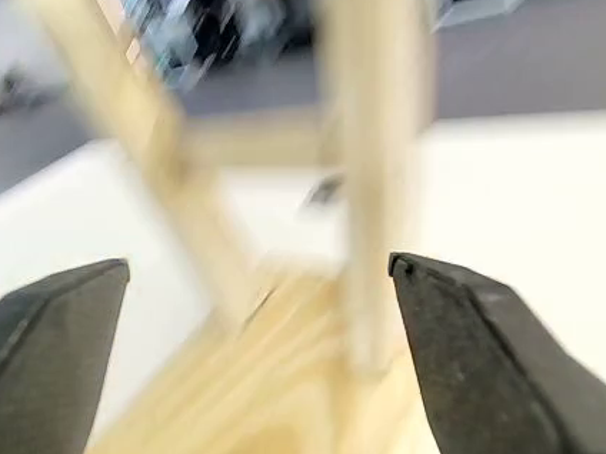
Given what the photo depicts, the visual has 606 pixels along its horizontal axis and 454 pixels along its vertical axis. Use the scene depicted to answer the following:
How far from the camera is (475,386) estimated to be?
69 millimetres

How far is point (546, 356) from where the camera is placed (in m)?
0.062

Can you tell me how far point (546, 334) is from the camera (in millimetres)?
65

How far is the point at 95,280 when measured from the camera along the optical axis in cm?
8.3

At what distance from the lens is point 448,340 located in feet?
0.253
